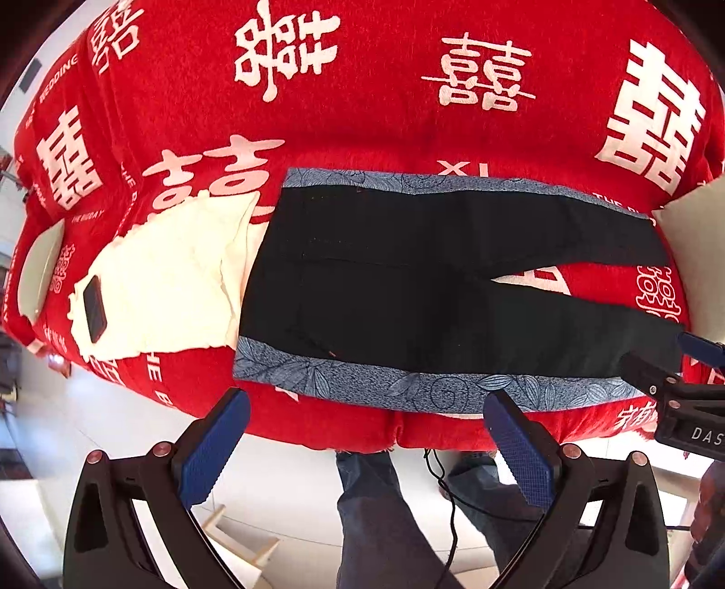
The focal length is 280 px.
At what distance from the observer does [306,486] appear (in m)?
0.734

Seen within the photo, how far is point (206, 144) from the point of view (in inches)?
17.28

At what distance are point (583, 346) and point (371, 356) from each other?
300 mm

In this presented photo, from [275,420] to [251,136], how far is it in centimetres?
50.9

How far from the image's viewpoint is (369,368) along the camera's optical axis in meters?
0.337

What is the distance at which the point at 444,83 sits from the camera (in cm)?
32.8

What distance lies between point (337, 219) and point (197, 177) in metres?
0.380

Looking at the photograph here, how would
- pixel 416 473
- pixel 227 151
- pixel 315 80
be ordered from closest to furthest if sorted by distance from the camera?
pixel 315 80 → pixel 227 151 → pixel 416 473

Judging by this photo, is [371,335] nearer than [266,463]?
Yes

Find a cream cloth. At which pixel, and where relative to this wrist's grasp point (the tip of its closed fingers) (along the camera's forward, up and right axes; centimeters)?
(172, 281), offset (25.9, 8.1, -32.4)

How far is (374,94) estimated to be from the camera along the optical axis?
1.189 feet

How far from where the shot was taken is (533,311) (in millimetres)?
319

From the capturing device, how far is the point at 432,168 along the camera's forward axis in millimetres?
457

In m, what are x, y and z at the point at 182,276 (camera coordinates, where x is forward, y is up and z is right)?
(0.391, 0.054, -0.303)

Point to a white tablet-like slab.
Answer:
[43, 267]

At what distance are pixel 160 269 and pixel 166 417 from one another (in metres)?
0.758

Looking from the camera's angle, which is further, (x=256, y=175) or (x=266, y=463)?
(x=266, y=463)

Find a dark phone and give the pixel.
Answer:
(94, 309)

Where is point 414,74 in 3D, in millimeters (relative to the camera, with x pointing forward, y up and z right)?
(329, 377, 79)

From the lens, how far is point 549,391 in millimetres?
300
